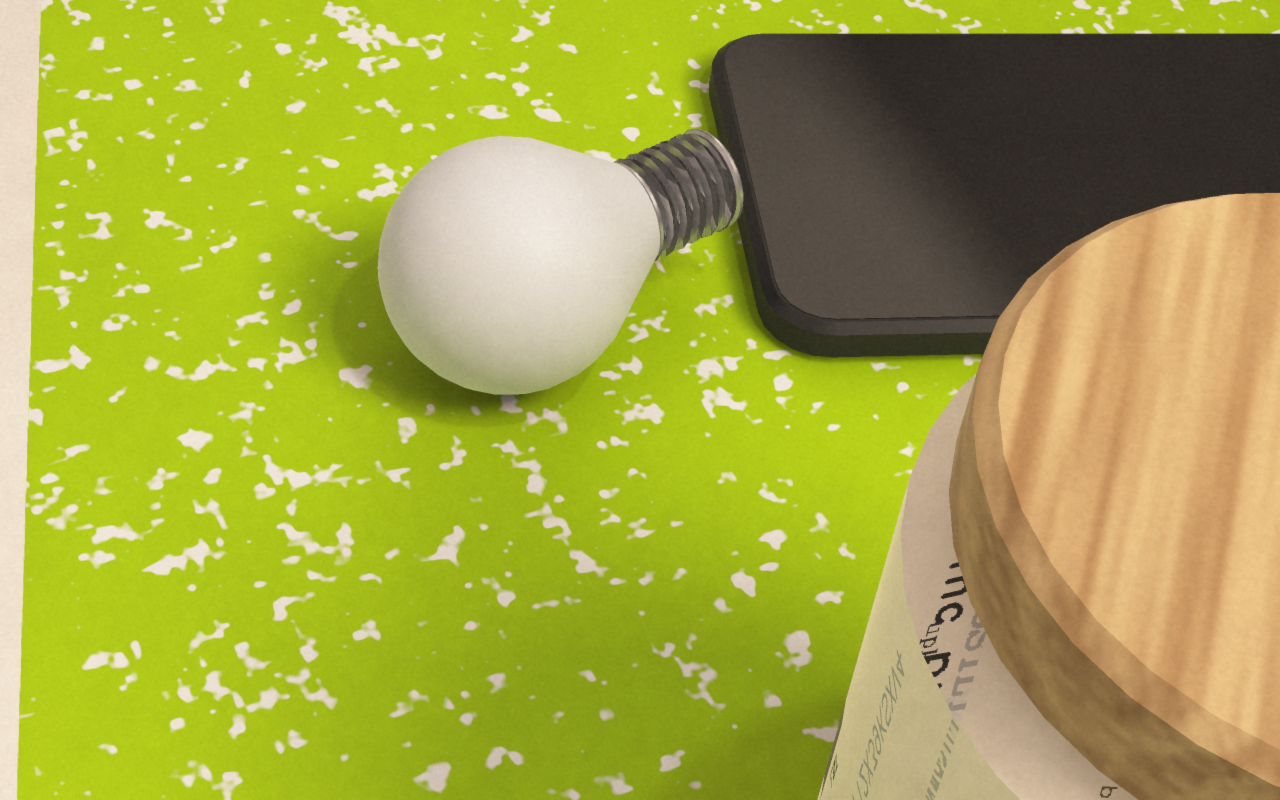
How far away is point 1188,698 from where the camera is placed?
19.6 centimetres

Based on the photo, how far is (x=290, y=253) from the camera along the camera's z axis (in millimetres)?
379

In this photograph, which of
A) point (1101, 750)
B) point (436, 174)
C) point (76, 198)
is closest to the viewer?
point (1101, 750)

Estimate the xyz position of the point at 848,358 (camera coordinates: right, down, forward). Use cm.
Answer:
(3.3, -0.7, 37.6)

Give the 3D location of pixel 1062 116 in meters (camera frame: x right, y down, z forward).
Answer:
(0.073, -0.049, 0.410)

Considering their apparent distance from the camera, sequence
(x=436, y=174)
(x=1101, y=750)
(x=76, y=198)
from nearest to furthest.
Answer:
(x=1101, y=750) → (x=436, y=174) → (x=76, y=198)

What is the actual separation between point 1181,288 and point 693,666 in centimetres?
12.1

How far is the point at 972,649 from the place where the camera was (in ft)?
0.717

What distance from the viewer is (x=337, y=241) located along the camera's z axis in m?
0.382

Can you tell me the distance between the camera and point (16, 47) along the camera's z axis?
1.329ft

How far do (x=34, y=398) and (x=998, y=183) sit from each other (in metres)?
0.161

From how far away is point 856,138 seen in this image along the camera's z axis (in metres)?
0.400

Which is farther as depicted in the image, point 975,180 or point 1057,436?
point 975,180

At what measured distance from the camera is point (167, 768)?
12.27 inches

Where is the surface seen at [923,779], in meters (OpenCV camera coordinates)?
(0.027, 0.037, 0.227)

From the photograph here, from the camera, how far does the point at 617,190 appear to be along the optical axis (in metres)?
0.351

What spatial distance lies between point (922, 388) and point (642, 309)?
0.046 meters

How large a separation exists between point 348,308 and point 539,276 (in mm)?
48

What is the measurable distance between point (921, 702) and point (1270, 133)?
0.220 m

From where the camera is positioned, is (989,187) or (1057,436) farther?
(989,187)

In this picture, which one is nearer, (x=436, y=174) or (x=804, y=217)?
(x=436, y=174)

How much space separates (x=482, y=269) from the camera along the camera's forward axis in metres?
0.336

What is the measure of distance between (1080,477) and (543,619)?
5.36 inches
